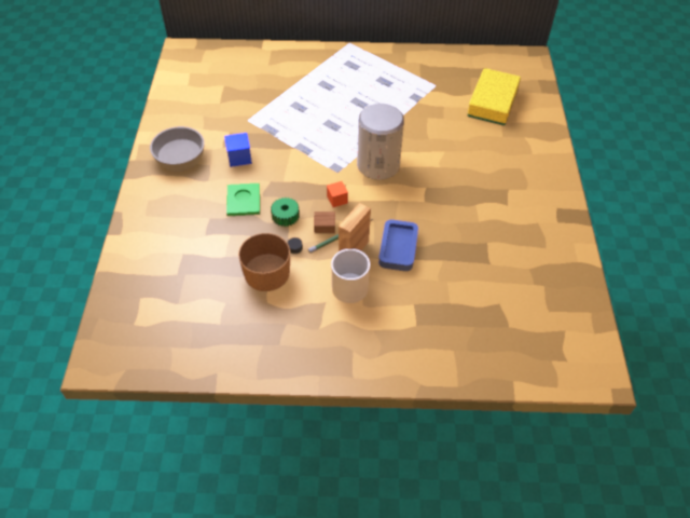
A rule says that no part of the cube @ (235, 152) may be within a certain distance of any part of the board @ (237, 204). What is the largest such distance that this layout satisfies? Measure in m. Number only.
0.046
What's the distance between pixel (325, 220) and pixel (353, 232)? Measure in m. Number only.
0.093
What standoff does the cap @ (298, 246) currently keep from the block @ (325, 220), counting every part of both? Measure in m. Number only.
0.029
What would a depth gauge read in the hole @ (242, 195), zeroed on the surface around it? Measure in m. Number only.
0.006
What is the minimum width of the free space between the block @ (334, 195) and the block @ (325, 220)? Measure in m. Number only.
0.025
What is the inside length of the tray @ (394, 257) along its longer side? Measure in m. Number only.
0.070
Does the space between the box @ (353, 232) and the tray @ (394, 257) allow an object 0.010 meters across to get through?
yes
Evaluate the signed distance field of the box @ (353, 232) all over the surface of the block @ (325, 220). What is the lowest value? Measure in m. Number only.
0.033
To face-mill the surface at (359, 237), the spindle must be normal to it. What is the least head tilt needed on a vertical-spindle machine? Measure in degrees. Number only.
90
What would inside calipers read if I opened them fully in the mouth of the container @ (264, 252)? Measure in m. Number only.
0.072
